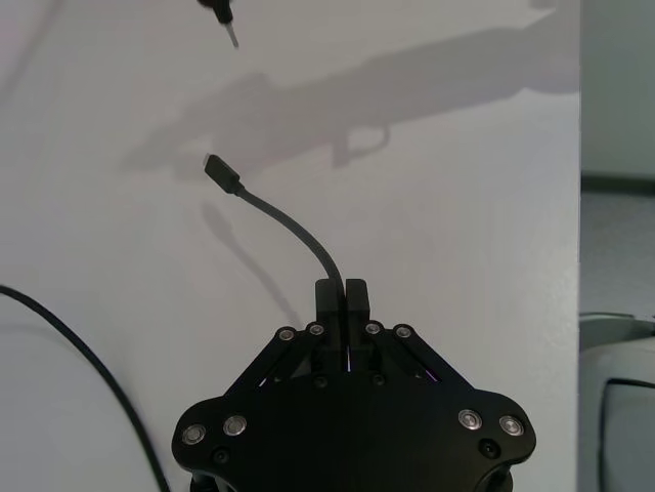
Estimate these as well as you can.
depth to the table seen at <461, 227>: 24.2 cm
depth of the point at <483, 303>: 21.9 cm
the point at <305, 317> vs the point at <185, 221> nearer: the point at <305, 317>
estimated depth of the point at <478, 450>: 9.5 cm
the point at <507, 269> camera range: 22.5 cm
